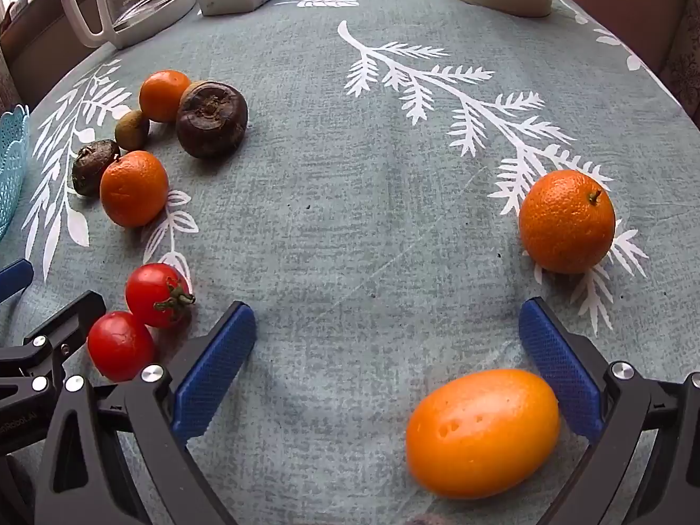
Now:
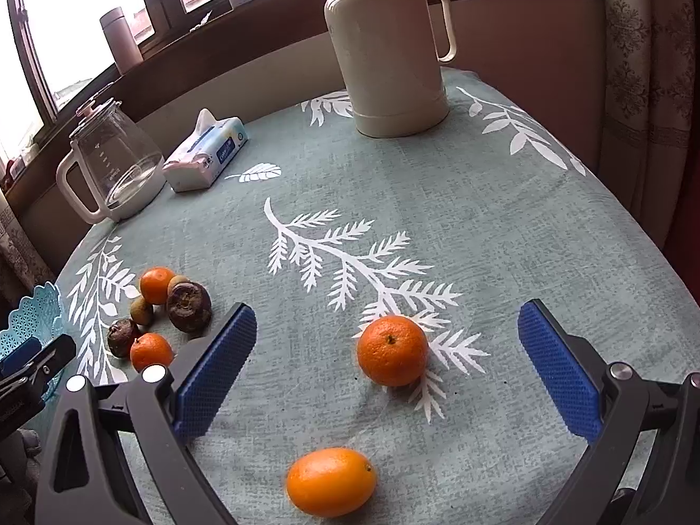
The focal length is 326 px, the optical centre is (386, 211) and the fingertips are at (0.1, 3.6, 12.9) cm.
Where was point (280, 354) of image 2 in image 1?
[370, 202]
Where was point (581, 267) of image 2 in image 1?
out of view
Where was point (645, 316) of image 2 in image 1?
out of view
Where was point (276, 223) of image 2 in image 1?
[357, 45]
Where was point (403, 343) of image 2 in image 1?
[604, 207]
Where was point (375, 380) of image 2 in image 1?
[545, 259]
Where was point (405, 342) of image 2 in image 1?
[605, 207]
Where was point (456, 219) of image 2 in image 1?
[588, 103]
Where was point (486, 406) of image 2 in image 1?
[650, 320]
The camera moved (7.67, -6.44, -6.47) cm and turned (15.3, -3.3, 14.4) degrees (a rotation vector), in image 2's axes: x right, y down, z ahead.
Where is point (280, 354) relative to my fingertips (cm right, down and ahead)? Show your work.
Match in image 1: (370, 202)
Lens distortion: too large to triangulate
Depth by eye ~ 19.8 cm
Right of the camera ~ -7.2 cm
Down from the camera ~ 9.7 cm
Offset = (right, down, depth) - fingertips = (-7.2, 9.7, 19.8) - (0.1, 3.6, 12.9) = (-7.3, 6.1, 6.9) cm
Between the fingers? no
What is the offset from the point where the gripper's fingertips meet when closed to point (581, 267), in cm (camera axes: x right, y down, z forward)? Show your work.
Match in image 1: out of view, so can't triangulate
Depth by eye ~ 18.8 cm
Right of the camera ~ 13.0 cm
Down from the camera ~ 3.7 cm
Offset = (right, down, depth) - fingertips = (13.0, 3.7, 18.8) - (0.1, 3.6, 12.9) = (12.9, 0.1, 5.9) cm
Between the fingers? no
